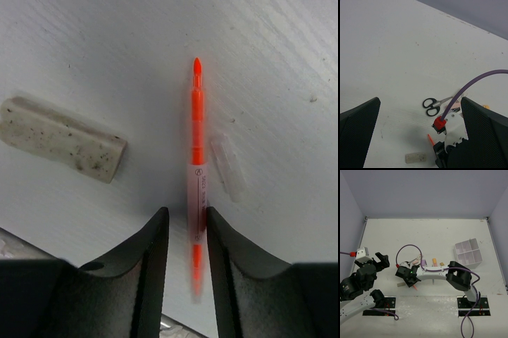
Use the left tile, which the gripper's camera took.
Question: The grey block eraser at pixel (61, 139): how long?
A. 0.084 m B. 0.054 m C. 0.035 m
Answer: B

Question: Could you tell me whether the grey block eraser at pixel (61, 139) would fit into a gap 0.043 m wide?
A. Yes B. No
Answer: A

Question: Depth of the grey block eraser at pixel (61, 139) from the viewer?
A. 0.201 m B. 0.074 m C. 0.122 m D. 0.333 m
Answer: C

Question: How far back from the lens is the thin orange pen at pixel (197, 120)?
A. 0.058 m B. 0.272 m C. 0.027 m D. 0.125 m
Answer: D

